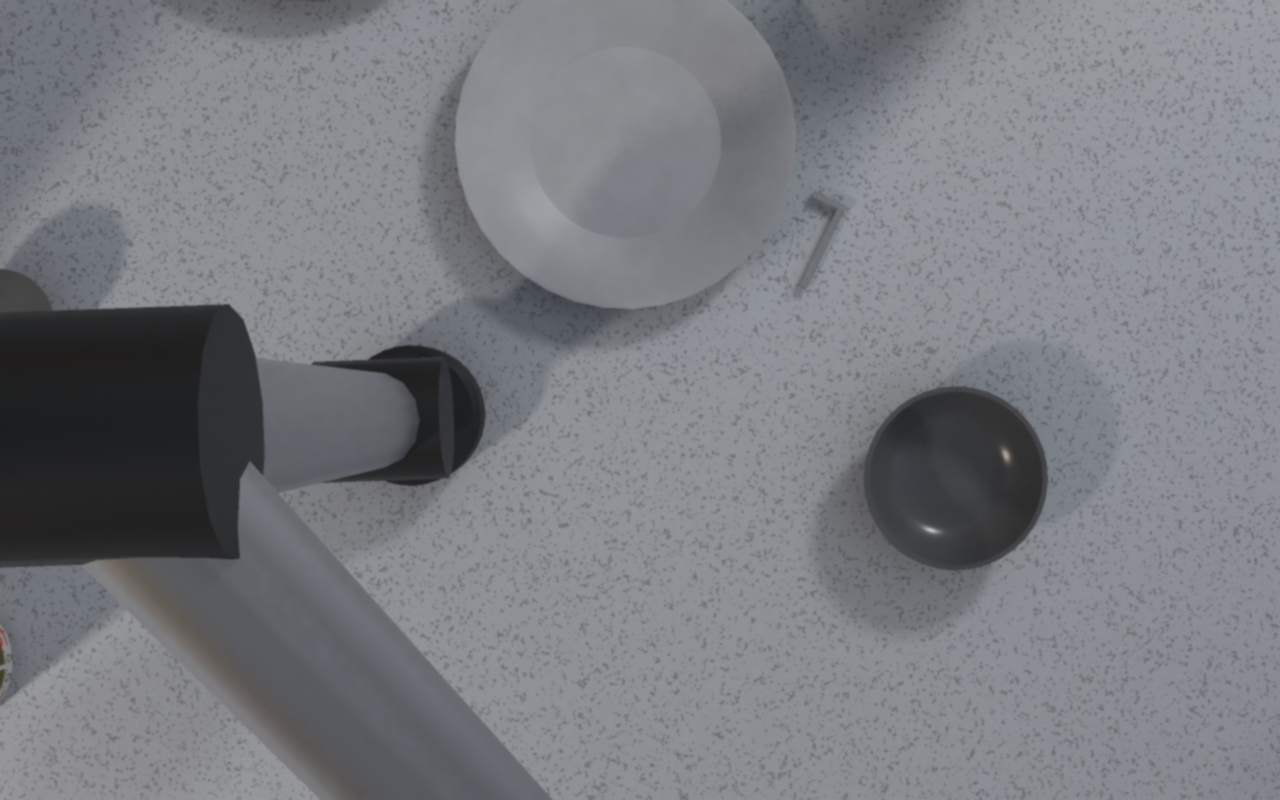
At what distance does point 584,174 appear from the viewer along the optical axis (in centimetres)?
91.8

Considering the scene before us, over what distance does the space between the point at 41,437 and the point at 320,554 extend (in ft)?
0.27

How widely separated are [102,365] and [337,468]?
24.3 centimetres

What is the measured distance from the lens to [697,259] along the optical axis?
908 millimetres

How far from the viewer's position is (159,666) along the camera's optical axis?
3.036 ft

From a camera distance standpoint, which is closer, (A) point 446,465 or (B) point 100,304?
(A) point 446,465

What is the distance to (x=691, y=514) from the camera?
92.4 centimetres

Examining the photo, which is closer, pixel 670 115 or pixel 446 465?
pixel 446 465

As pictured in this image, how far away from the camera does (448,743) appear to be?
423 millimetres

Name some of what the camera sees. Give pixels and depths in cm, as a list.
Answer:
- hex key (824, 237): 91.7 cm

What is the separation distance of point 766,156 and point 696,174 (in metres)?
0.04

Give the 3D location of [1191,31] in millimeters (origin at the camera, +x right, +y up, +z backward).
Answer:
(325, 217, -921)

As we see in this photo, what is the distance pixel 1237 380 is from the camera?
3.030 feet

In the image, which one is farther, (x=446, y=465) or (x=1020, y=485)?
(x=1020, y=485)

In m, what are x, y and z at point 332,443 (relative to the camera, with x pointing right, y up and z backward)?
(-0.109, -0.015, -0.553)

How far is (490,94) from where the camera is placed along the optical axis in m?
0.91

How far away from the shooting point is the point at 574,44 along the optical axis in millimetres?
914

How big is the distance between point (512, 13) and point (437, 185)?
10.9cm
